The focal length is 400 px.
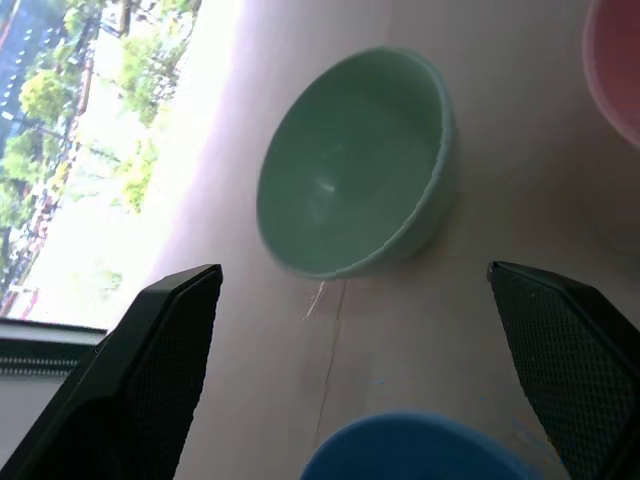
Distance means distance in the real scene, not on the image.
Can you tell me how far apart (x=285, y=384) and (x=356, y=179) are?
0.495 feet

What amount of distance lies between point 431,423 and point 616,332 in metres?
0.09

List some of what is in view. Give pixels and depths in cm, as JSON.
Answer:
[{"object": "green bowl", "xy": [355, 165], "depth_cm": 25.9}]

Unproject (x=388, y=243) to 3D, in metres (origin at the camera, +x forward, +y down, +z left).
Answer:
(0.171, 0.001, -0.030)

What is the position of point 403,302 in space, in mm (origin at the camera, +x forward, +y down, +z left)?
(226, 35, -48)

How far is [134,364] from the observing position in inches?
2.34

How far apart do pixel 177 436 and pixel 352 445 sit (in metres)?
0.11

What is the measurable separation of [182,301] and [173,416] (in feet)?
0.07

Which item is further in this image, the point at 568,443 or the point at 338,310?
the point at 338,310

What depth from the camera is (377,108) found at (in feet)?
0.77

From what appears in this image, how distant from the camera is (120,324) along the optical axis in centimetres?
6.7

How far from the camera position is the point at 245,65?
48.0 centimetres

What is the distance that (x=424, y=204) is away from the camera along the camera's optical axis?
0.17 m

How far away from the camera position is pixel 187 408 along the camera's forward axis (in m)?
0.07

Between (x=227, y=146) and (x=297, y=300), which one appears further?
(x=227, y=146)

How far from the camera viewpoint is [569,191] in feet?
0.57

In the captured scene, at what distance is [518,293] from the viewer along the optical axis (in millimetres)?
89

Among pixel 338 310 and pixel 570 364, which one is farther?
pixel 338 310
